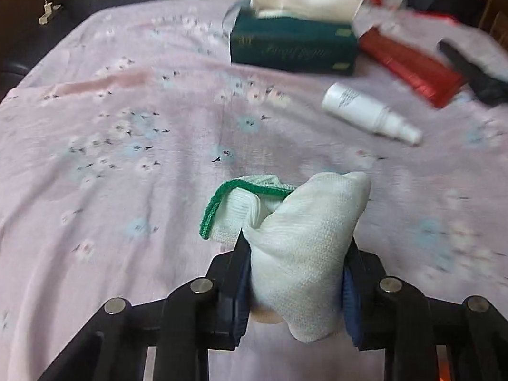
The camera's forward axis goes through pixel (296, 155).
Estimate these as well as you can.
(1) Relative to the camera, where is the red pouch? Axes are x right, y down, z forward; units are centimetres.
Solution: (14.7, -10.8, 34.1)
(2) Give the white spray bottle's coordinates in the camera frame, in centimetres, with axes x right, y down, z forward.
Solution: (6.7, -3.7, 26.3)
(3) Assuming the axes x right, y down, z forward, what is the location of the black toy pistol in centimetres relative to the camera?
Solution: (26.8, -10.8, 34.7)
